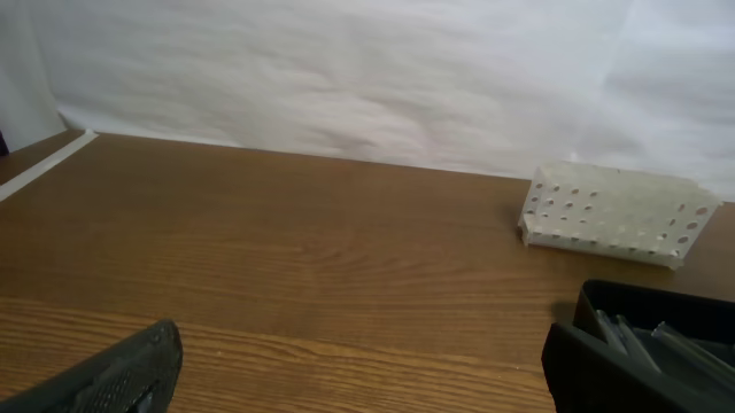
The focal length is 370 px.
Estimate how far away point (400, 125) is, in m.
0.61
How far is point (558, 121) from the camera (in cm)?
57.6
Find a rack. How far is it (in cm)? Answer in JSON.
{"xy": [609, 212], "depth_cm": 43.8}
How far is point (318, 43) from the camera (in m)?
0.56
